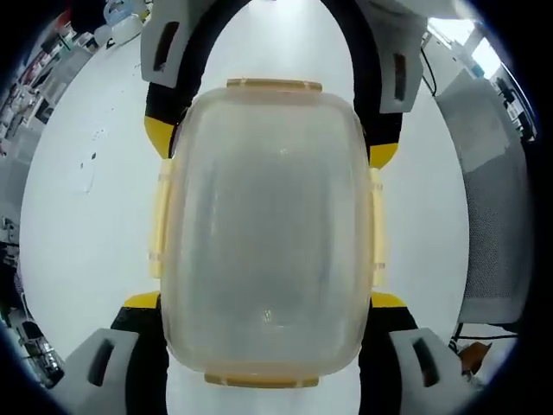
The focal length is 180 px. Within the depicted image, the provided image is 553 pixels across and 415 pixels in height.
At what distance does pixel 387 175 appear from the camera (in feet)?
0.546

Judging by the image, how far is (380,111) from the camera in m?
0.070

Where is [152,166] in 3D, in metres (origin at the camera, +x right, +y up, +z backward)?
(-0.128, 0.046, -0.162)

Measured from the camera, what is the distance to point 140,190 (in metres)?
0.157

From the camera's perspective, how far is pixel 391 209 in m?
0.160

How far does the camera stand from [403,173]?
0.168m

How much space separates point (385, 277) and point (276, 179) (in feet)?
0.473

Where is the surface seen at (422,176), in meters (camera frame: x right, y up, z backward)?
(0.188, 0.041, -0.169)

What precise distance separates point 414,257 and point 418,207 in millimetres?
58

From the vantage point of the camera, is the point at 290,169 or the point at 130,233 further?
the point at 130,233

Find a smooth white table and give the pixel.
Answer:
(87, 217)

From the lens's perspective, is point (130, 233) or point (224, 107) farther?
point (130, 233)

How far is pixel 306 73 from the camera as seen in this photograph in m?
0.191

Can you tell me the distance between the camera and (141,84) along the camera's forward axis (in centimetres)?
18.9

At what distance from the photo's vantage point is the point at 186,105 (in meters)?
0.078

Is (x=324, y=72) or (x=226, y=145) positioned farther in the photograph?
(x=324, y=72)

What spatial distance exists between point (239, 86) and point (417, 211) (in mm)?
213

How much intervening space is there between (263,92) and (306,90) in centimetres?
2.7

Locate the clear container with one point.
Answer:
[268, 233]
